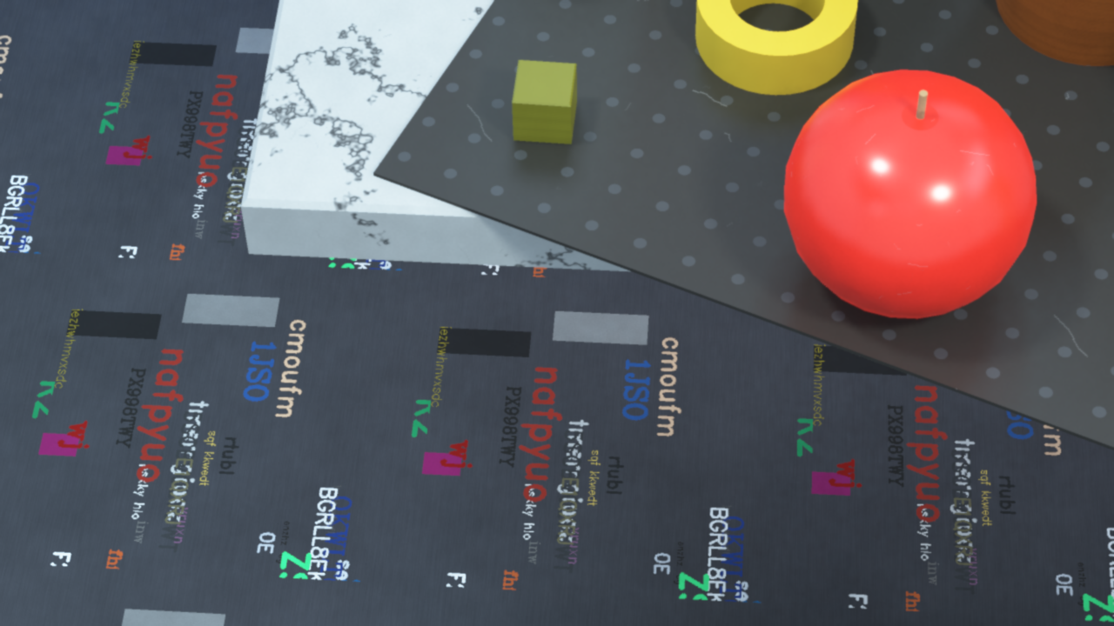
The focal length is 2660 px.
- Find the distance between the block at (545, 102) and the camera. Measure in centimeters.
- 86.3 cm
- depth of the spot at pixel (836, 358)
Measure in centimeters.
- 166.2 cm
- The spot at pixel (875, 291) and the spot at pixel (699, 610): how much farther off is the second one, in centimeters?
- 75.4 cm
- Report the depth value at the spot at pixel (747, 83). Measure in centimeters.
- 88.8 cm
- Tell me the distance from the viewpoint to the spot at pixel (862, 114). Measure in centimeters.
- 79.3 cm
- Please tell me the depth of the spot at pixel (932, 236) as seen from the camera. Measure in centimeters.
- 78.1 cm
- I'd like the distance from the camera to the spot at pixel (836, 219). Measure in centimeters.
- 78.9 cm
